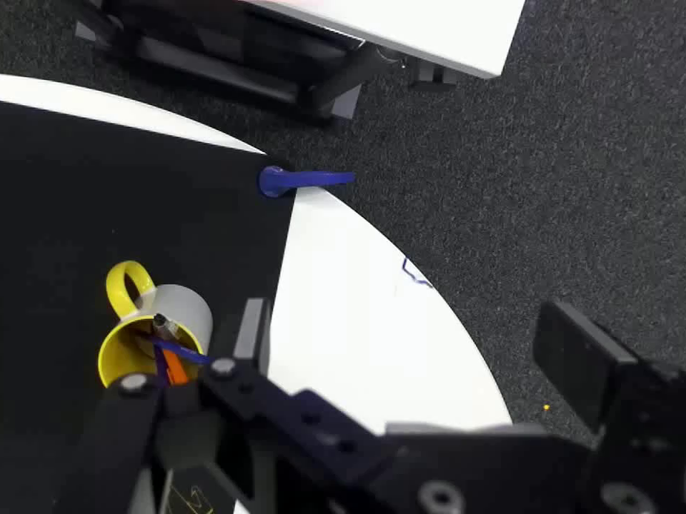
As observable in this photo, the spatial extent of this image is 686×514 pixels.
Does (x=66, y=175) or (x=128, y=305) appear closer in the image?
(x=128, y=305)

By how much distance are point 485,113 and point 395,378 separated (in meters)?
0.924

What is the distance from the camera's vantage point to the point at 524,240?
1.347 metres

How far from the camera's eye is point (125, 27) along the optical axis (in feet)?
3.239

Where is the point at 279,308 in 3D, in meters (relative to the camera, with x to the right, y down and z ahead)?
(-0.064, 0.051, 0.488)

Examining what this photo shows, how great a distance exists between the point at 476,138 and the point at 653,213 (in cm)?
55.6

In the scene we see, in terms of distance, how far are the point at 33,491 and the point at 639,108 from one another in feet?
4.960

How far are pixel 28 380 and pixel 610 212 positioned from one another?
4.592 ft

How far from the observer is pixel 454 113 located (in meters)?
1.237

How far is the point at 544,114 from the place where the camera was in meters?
1.283

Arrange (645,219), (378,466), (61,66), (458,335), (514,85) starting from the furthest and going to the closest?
(645,219) → (514,85) → (61,66) → (458,335) → (378,466)

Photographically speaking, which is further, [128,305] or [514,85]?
[514,85]

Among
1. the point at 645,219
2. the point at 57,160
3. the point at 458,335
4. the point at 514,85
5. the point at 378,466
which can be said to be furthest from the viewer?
the point at 645,219

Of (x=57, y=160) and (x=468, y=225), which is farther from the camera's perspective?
(x=468, y=225)

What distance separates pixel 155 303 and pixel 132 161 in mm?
133

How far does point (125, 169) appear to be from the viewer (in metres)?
0.433

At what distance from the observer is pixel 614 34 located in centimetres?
127.2

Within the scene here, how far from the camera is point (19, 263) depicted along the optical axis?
0.432 meters

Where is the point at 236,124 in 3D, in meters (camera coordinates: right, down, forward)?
(-0.252, -0.312, 1.134)

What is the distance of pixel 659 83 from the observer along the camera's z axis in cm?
132.6

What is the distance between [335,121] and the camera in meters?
1.183

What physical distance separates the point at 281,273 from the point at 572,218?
1.112m

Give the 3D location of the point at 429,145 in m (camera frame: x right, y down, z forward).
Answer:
(0.213, -0.278, 1.242)
